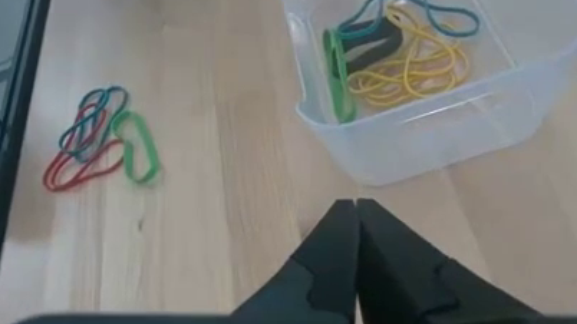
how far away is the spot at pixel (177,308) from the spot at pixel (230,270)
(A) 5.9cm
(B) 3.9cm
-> B
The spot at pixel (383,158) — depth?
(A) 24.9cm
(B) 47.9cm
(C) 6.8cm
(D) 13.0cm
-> A
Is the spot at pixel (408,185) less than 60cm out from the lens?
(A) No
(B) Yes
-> B
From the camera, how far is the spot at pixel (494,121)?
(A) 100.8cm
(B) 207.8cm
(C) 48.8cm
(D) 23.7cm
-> D
